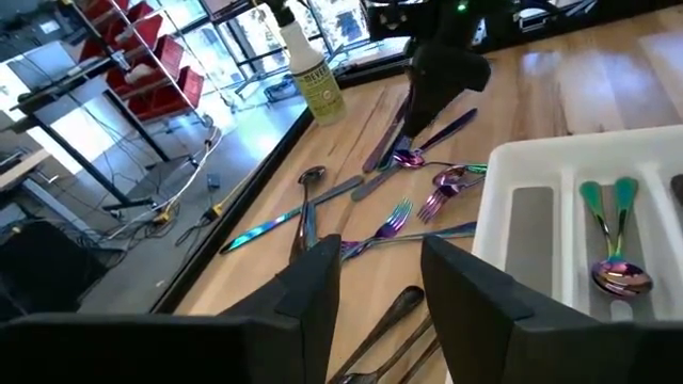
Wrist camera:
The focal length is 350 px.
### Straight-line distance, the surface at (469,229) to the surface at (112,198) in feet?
About 9.9 ft.

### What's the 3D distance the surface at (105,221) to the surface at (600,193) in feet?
Around 10.0 ft.

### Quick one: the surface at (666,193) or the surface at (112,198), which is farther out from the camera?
I think the surface at (112,198).

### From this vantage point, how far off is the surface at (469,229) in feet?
About 1.2 ft from the camera.

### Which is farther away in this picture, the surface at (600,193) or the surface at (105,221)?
The farther one is the surface at (105,221).

